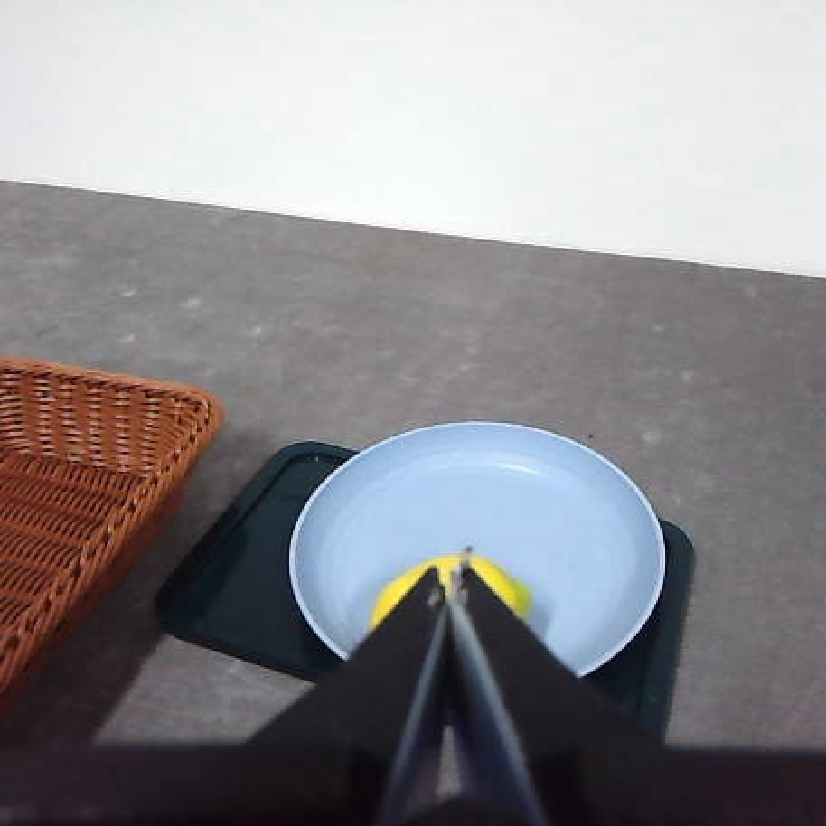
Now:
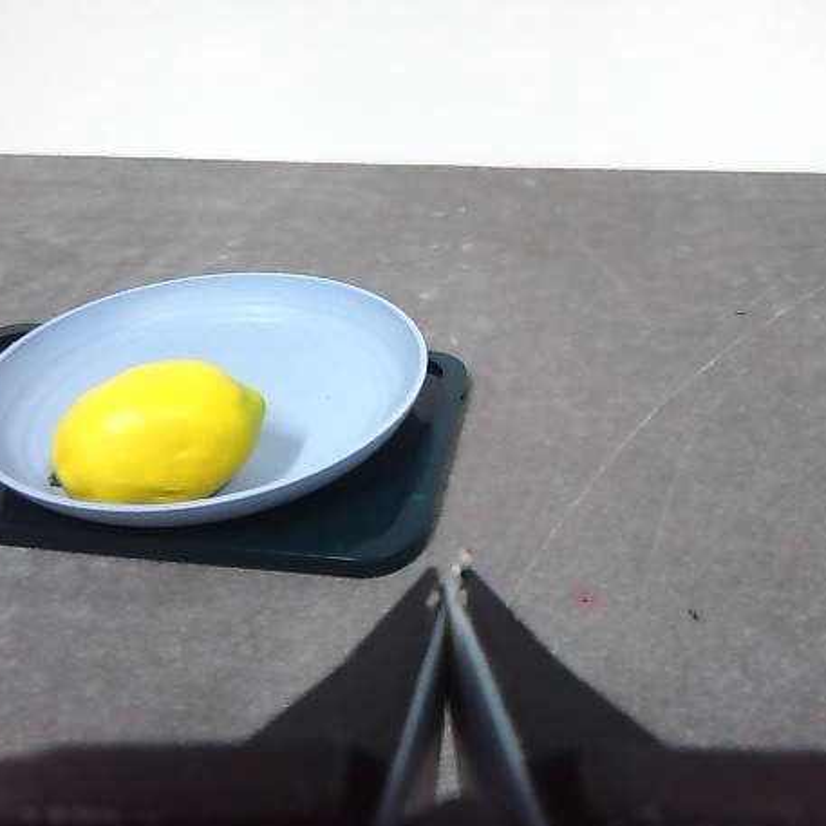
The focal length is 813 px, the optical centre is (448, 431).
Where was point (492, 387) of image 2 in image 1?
[714, 565]
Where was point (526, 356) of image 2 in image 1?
[747, 530]
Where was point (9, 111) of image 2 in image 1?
[272, 177]
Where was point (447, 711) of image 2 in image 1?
on the gripper
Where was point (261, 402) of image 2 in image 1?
[528, 595]
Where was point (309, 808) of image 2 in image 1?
on the gripper
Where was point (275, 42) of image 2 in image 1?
[518, 139]
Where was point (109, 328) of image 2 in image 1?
[387, 470]
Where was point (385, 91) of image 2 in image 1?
[616, 189]
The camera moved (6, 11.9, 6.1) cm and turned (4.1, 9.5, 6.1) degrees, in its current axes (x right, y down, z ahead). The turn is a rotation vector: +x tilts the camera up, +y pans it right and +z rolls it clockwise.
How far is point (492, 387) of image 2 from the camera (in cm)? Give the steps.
Match in image 1: (714, 565)
Lens distortion: small
Without the rotation = (714, 565) rotated by (-4.1, -9.5, -6.1) degrees = (589, 598)
Disparity in y = 598 - 387 = 211 px
Pixels from centre = 598 - 431 = 167 px
Depth = (focal length · move down - pixels from centre · move ahead) / disparity = (813 · 11.9 - 167 · 6.1) / 211 = (9674.7 - 1018.7) / 211 = 8656 / 211 = 41.0 cm
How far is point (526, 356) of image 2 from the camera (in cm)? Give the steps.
Match in image 1: (747, 530)
Lens distortion: small
Without the rotation = (747, 530) rotated by (-4.1, -9.5, -6.1) degrees = (615, 559)
Disparity in y = 559 - 356 = 203 px
Pixels from centre = 559 - 431 = 128 px
Depth = (focal length · move down - pixels from centre · move ahead) / disparity = (813 · 11.9 - 128 · 6.1) / 203 = (9674.7 - 780.8) / 203 = 8893.9 / 203 = 43.8 cm
